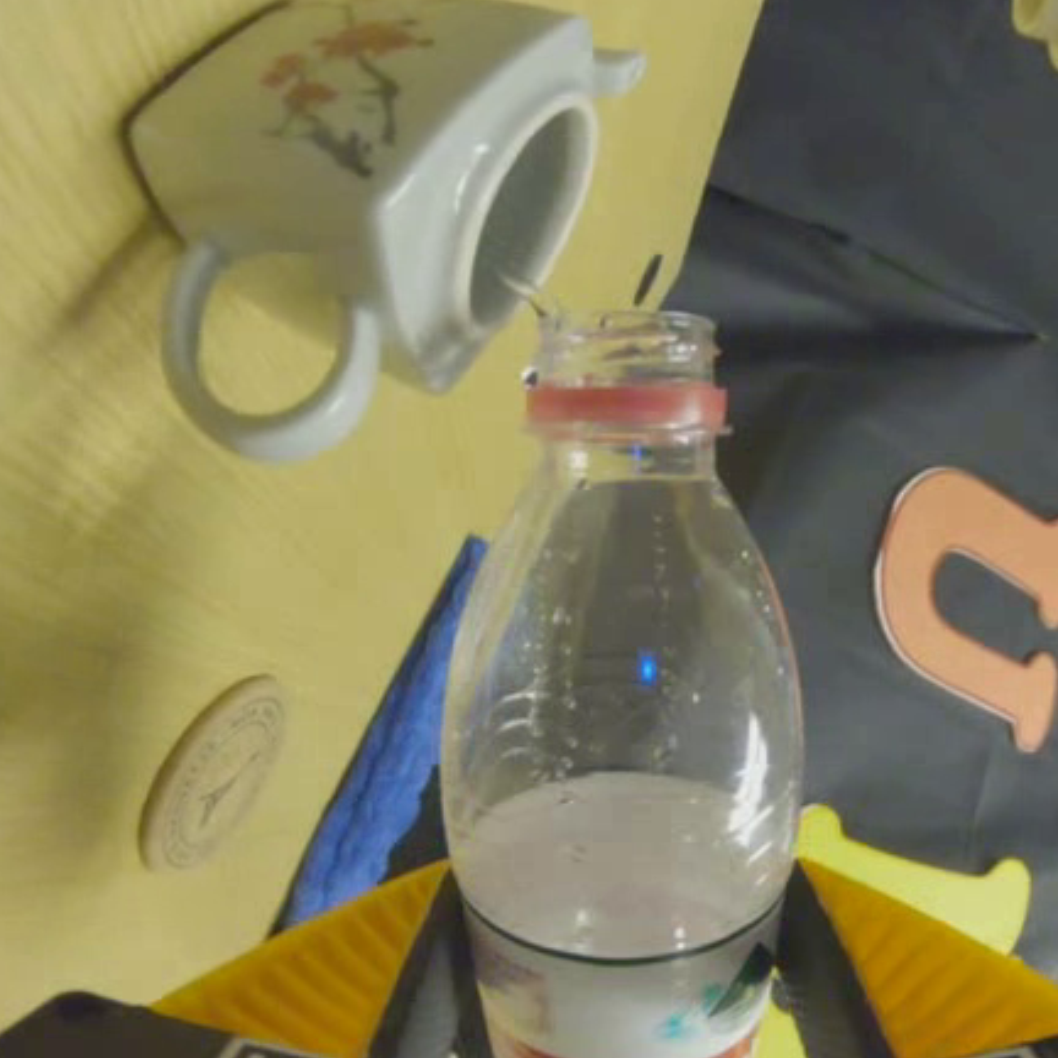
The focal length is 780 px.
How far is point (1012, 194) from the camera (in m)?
0.832
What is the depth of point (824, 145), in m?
0.890
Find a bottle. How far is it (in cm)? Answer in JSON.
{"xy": [625, 726], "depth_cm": 11.1}
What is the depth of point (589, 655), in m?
0.113
